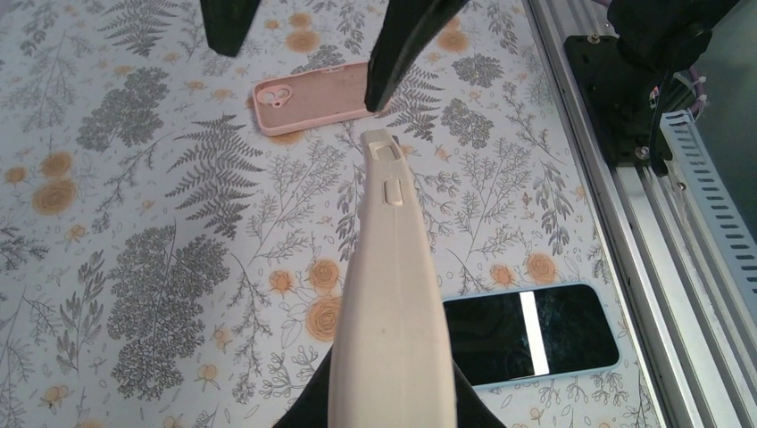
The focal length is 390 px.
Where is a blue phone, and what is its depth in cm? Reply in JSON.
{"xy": [529, 333], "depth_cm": 32.5}
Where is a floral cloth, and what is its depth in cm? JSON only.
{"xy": [179, 220], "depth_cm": 37.6}
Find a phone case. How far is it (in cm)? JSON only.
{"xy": [313, 98], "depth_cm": 44.9}
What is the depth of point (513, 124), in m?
0.443
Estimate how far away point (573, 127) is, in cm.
44.3
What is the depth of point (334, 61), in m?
0.483
